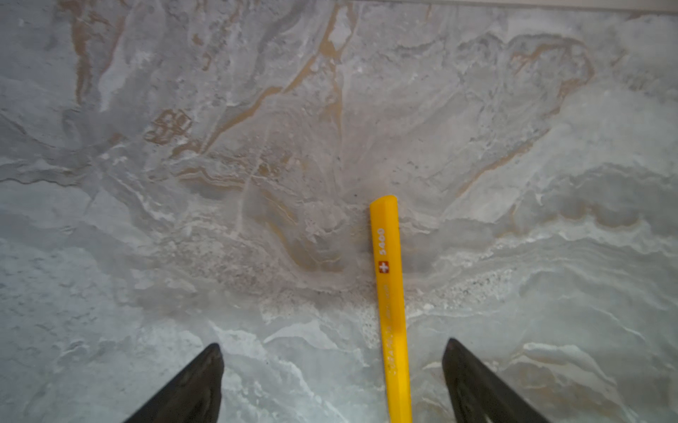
Tell me how much farther the gripper must advance to line up with the yellow handle seen at (389, 292). Answer: roughly 26 millimeters
You're trying to reach the yellow handle seen at (389, 292). Move left or right? Answer: right
In the end effector frame, what up/down move lines me up with the yellow handle seen at (389, 292)? Answer: up by 4 millimeters
